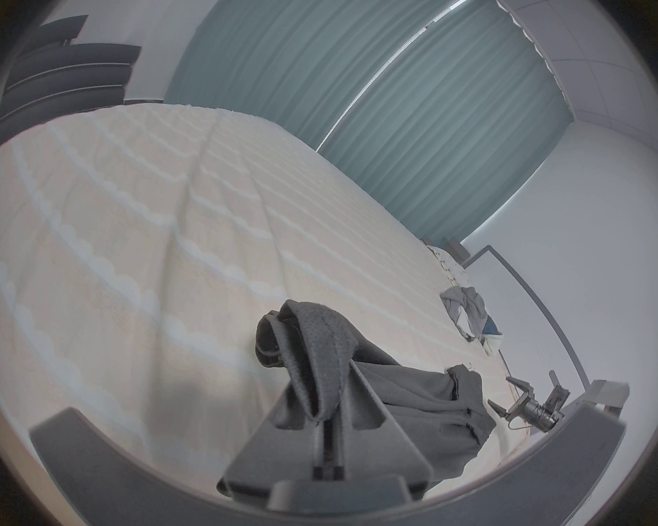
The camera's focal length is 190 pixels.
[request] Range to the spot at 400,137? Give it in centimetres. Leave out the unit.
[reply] 124.6
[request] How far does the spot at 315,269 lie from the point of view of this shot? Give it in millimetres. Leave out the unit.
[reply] 266
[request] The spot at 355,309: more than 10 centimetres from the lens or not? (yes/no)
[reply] yes
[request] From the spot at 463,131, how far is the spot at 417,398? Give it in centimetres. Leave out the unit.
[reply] 185.6
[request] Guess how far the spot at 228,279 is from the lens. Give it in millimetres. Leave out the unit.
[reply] 162
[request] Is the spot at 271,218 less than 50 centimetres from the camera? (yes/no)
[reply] yes
